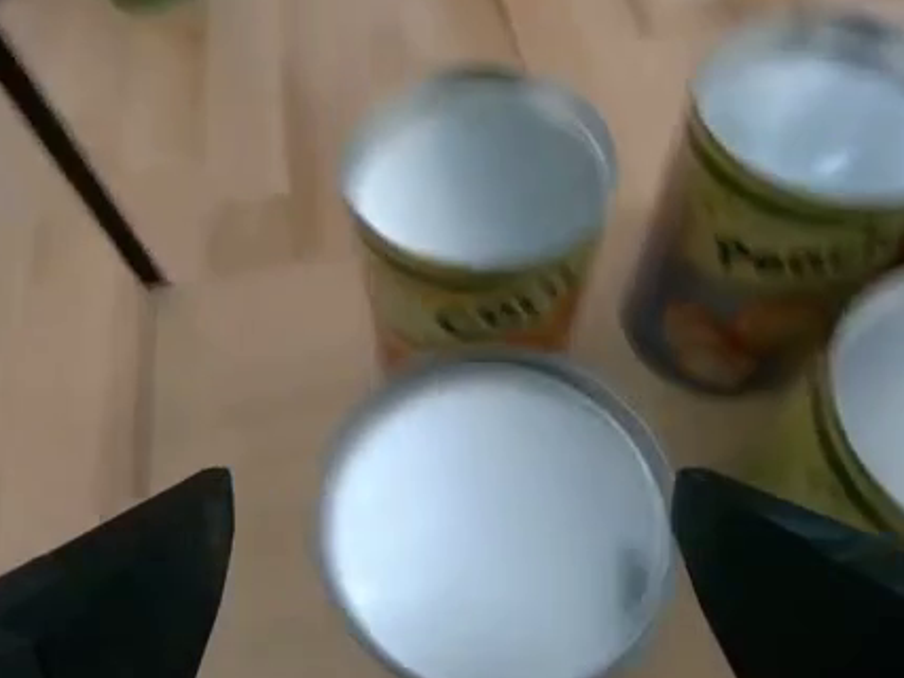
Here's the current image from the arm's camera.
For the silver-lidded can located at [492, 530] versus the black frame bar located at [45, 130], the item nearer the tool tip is the silver-lidded can.
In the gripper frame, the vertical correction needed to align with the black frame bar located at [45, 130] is 5.2 cm up.
